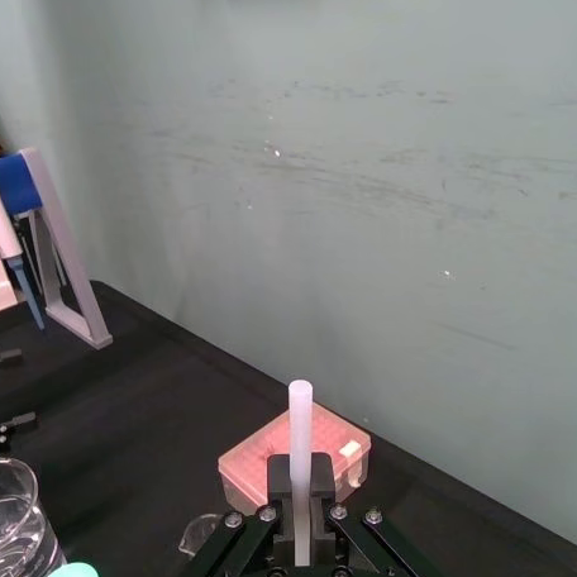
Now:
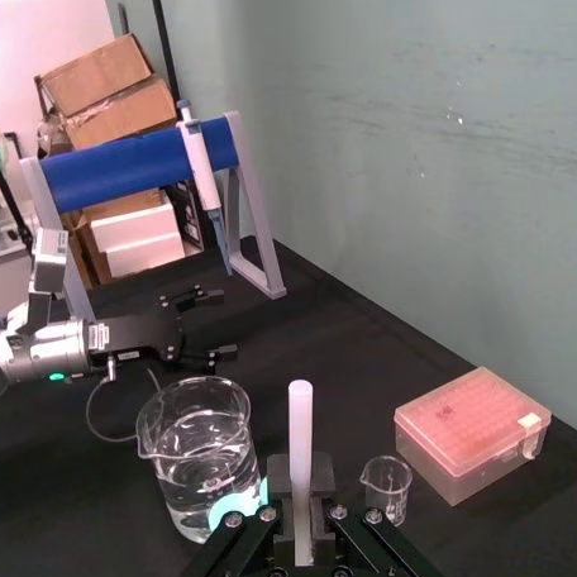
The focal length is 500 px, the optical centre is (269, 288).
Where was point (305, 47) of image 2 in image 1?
[124, 82]
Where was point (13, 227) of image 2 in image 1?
out of view
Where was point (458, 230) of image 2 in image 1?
[288, 259]
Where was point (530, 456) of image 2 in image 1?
[356, 484]
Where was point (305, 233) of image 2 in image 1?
[146, 272]
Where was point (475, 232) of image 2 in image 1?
[303, 260]
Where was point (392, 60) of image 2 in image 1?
[209, 95]
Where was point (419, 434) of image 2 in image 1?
[242, 483]
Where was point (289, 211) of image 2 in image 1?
[127, 251]
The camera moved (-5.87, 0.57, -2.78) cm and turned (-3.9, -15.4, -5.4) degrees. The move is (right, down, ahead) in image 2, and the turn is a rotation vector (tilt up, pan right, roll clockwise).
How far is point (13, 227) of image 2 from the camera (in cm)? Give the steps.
In image 1: out of view, so can't triangulate
Estimated depth ≈ 139.6 cm
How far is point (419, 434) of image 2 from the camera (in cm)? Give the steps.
In image 1: (242, 483)
Lens distortion: small
Corrected for the turn = (242, 483) rotated by (3.9, 15.4, 5.4) degrees = (360, 451)
Disparity in x = 360 - 419 = -59 px
Pixels from centre = 360 - 269 = 91 px
Depth = (focal length * move right - pixels from centre * move ahead) / disparity = (500 * (-5.87) - 91 * (-2.78)) / (-59) = (-2935 - (-252.98)) / (-59) = -2682.02 / (-59) = 45.5 cm
